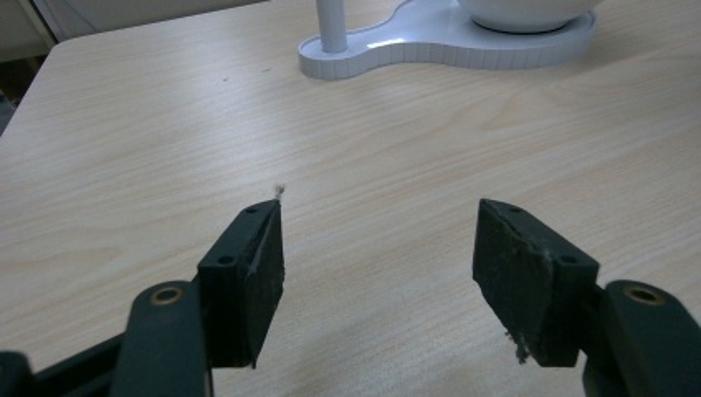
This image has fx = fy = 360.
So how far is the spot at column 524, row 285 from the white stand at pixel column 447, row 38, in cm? My estimate is 24.8 cm.
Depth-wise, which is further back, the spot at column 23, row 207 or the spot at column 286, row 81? The farther one is the spot at column 286, row 81.
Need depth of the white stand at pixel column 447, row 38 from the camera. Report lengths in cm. 27.6 cm from the camera.
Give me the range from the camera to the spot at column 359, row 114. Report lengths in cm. Close to 23.1 cm.
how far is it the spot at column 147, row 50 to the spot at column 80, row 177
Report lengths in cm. 19.5 cm
